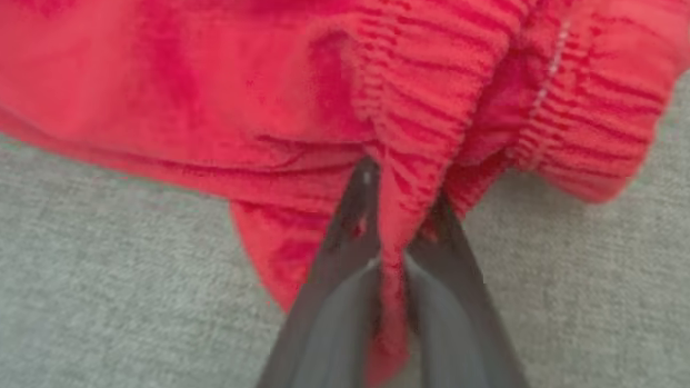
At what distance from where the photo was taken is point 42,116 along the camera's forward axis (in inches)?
4.71

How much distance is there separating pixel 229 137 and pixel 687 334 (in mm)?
90

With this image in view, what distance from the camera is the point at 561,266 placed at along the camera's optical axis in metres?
0.097

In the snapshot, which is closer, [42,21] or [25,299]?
[25,299]

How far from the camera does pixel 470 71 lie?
0.245 feet

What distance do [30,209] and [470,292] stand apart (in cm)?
9.0

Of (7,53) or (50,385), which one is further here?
(7,53)

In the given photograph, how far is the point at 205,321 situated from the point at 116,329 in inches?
0.61

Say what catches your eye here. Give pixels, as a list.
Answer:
- gathered elastic waistband [435,82]

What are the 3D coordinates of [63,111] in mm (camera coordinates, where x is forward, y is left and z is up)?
(118, 58, 17)

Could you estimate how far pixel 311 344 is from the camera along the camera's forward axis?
2.67 inches

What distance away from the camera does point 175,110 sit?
0.367ft

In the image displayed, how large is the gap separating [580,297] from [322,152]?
5.3 cm

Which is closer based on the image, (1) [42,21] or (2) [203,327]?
(2) [203,327]

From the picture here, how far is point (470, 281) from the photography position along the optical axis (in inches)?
2.85

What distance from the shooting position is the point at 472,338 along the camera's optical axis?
0.065 meters

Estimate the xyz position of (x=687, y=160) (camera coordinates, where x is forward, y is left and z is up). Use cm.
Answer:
(10.2, -6.9, 0.6)

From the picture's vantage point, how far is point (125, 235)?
0.362ft
